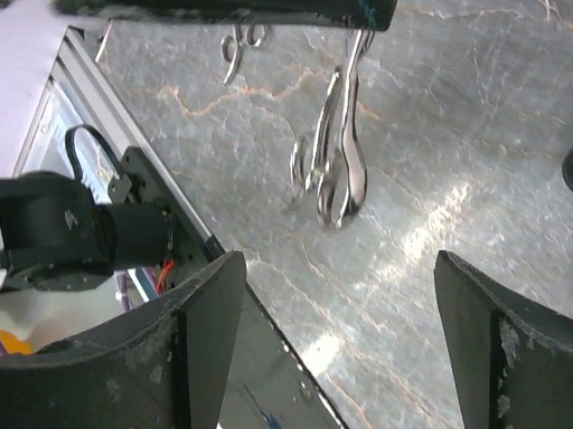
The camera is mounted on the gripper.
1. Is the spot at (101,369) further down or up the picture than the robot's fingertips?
down
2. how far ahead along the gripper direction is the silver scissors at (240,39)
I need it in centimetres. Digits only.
27.0
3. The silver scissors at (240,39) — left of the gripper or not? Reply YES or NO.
YES
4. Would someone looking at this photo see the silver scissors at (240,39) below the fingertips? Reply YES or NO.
NO
